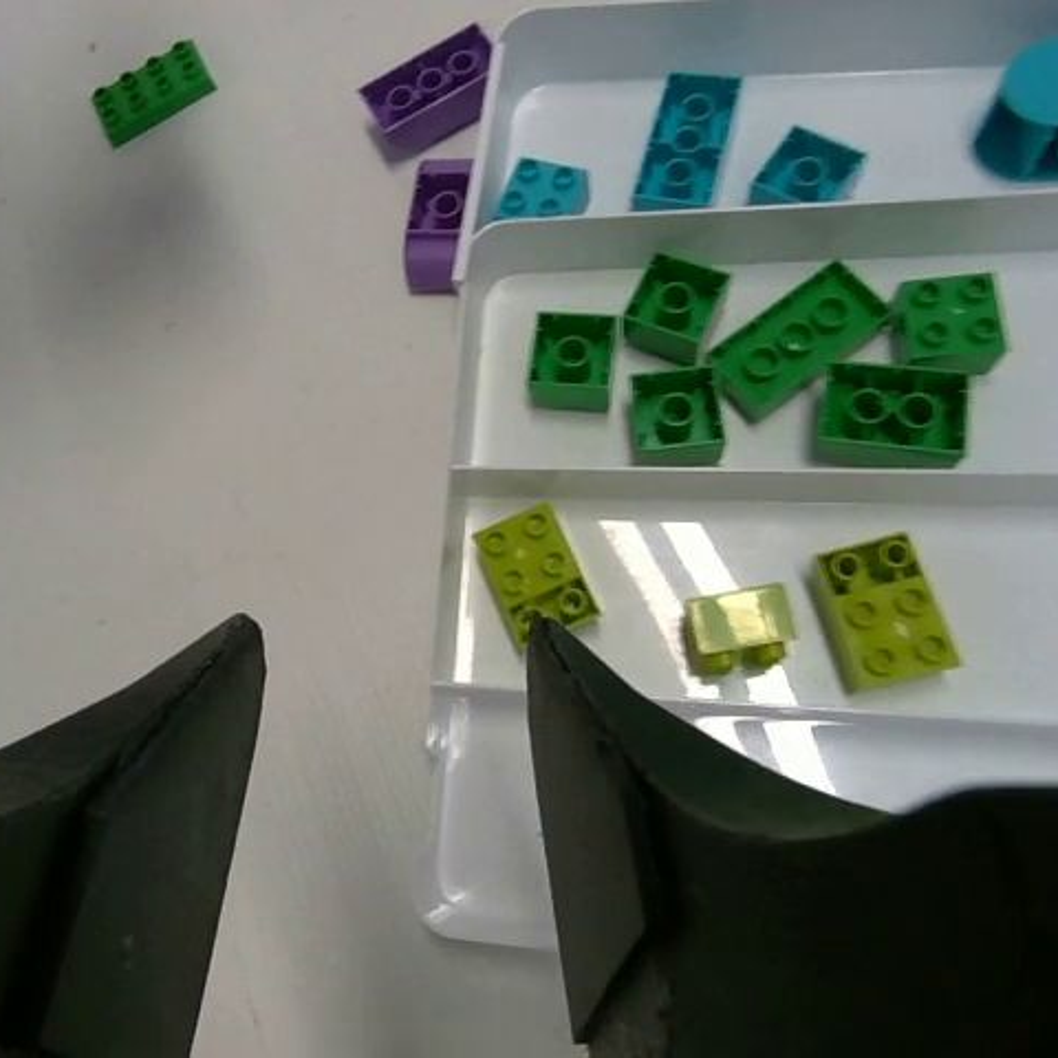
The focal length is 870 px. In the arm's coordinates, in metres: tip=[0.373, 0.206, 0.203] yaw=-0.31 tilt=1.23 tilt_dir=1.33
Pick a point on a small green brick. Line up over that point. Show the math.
Small green brick: pixel (574, 347)
Spot straight below the gripper: (510, 748)
Error right in the picture ~ 0.031 m
Error up in the picture ~ 0.151 m
Picture right, in the arm's axes = (cos(yaw), sin(yaw)) = (cos(-0.31), sin(-0.31)) = (0.952, -0.305)
Picture up, in the arm's axes = (-sin(yaw), cos(yaw)) = (0.305, 0.952)
Move = error right * picture right + error up * picture up = 0.031 * (0.952, -0.305) + 0.151 * (0.305, 0.952) = (0.076, 0.134) m
Target = tip + move = (0.373, 0.206) + (0.076, 0.134) = (0.449, 0.340) m
Length of the move = sqrt(0.076**2 + 0.134**2) = 0.154 m
Lined up before moving (within 0.02 m)? 0.154 >= 0.02, so no
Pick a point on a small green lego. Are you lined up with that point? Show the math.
Small green lego: pixel (525, 552)
Spot straight below the gripper: (510, 748)
Error right in the picture ~ 0.010 m
Error up in the picture ~ 0.068 m
Picture right, in the arm's axes = (cos(yaw), sin(yaw)) = (cos(-0.31), sin(-0.31)) = (0.952, -0.305)
Picture up, in the arm's axes = (-sin(yaw), cos(yaw)) = (0.305, 0.952)
Move = error right * picture right + error up * picture up = 0.010 * (0.952, -0.305) + 0.068 * (0.305, 0.952) = (0.030, 0.062) m
Target = tip + move = (0.373, 0.206) + (0.030, 0.062) = (0.403, 0.268) m
Length of the move = sqrt(0.030**2 + 0.062**2) = 0.069 m
Lined up (within 0.02 m)? 0.069 >= 0.02, so no
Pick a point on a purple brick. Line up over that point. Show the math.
Purple brick: pixel (426, 98)
Spot straight below the gripper: (510, 748)
Error right in the picture ~ -0.028 m
Error up in the picture ~ 0.291 m
Picture right, in the arm's axes = (cos(yaw), sin(yaw)) = (cos(-0.31), sin(-0.31)) = (0.952, -0.305)
Picture up, in the arm's axes = (-sin(yaw), cos(yaw)) = (0.305, 0.952)
Move = error right * picture right + error up * picture up = -0.028 * (0.952, -0.305) + 0.291 * (0.305, 0.952) = (0.062, 0.286) m
Target = tip + move = (0.373, 0.206) + (0.062, 0.286) = (0.435, 0.492) m
Length of the move = sqrt(0.062**2 + 0.286**2) = 0.293 m
Lined up before moving (within 0.02 m)? 0.293 >= 0.02, so no
